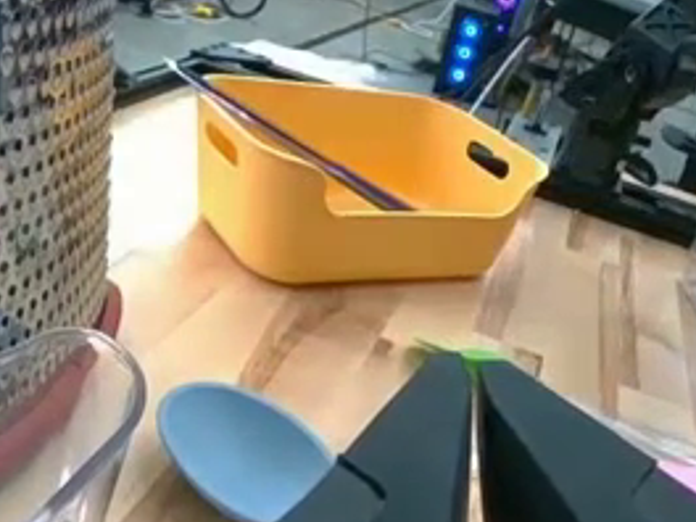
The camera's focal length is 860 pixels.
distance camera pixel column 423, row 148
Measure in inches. 25.1
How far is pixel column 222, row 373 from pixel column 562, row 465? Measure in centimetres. 35.3
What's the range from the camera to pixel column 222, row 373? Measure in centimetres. 41.8
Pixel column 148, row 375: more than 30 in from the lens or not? no
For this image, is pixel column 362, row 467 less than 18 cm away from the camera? yes
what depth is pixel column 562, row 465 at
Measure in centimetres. 7.5
